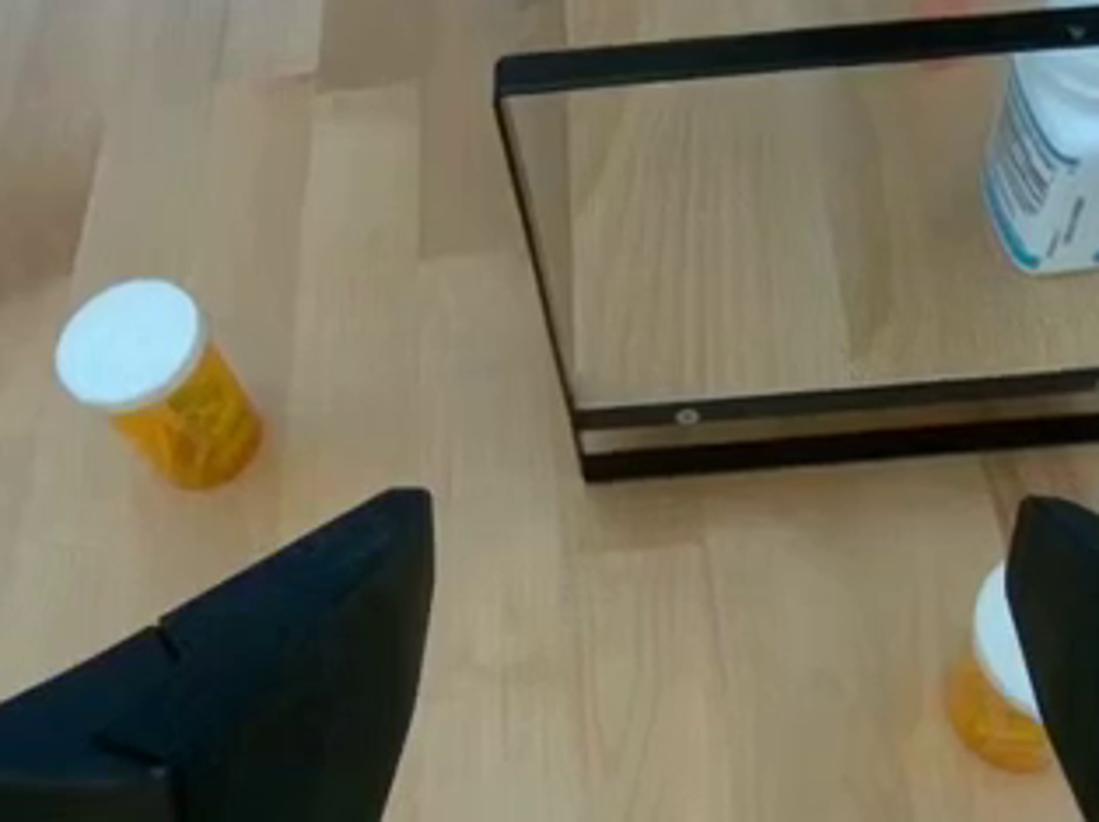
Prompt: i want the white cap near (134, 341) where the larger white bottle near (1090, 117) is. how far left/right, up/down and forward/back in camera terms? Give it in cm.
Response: 27.8 right; 6.1 up; 3.9 back

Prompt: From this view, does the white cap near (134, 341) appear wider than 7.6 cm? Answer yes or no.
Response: no

